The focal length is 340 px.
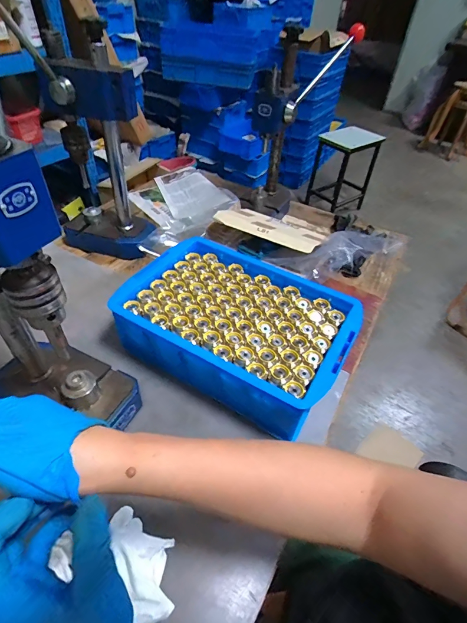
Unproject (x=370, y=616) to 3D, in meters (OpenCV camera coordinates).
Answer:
(0.123, 0.274, 0.310)

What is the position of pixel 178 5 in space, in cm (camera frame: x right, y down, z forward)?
(-30.0, -166.6, 187.9)

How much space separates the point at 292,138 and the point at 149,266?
1919 mm

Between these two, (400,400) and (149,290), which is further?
(400,400)

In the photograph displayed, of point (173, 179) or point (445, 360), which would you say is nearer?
point (173, 179)

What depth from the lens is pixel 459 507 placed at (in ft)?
0.79

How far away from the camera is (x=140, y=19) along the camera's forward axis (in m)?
1.93

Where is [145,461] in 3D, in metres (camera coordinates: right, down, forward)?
(-0.061, 0.103, 0.237)

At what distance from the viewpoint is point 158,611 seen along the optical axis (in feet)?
1.13

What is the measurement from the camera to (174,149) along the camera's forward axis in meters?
2.20

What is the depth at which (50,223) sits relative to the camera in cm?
30.1

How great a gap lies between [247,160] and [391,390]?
1.39 metres

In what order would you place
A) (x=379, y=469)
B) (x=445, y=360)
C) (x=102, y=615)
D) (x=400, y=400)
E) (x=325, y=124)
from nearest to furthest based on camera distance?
(x=102, y=615)
(x=379, y=469)
(x=400, y=400)
(x=445, y=360)
(x=325, y=124)

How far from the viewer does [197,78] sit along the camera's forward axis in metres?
1.81

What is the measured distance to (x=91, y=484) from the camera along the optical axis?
0.22 meters

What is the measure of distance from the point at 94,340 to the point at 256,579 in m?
0.44

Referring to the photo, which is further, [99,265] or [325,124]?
[325,124]

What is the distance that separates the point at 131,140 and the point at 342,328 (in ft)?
4.93

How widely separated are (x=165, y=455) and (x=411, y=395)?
1.27 meters

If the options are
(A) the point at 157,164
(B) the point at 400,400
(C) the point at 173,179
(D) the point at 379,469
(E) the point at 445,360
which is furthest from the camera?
(A) the point at 157,164

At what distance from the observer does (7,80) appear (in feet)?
4.03

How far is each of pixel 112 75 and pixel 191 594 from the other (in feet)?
2.53

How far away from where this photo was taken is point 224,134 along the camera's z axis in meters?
1.96
